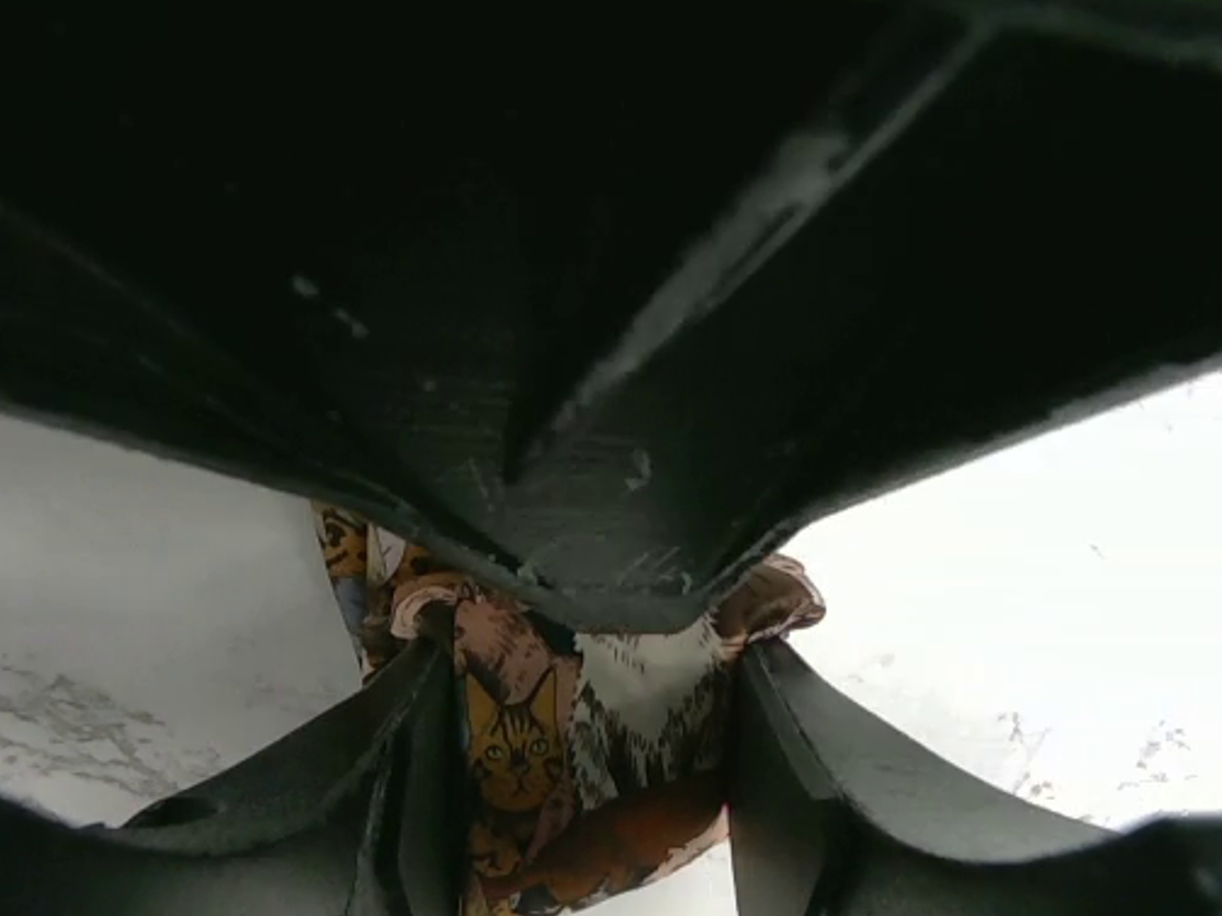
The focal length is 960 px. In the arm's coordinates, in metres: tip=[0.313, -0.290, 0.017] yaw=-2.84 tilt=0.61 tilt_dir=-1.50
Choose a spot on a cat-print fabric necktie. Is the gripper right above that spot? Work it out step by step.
Cat-print fabric necktie: at (591, 727)
Where the gripper would land: (598, 631)
Offset right in the picture ≈ -0.005 m
Offset up in the picture ≈ 0.001 m
Picture right, in the arm's axes = (cos(yaw), sin(yaw)) = (cos(-2.84), sin(-2.84)) = (-0.955, -0.297)
Picture up, in the arm's axes = (-sin(yaw), cos(yaw)) = (0.297, -0.955)
Move = offset right · picture right + offset up · picture up = -0.005 · (-0.955, -0.297) + 0.001 · (0.297, -0.955) = (0.005, 0.001) m
New position = tip + move = (0.313, -0.290) + (0.005, 0.001) = (0.318, -0.289) m
Distance to move = √(0.005² + 0.001²) = 0.005 m
Lined up (within 0.02 m)? 0.005 < 0.02, so yes
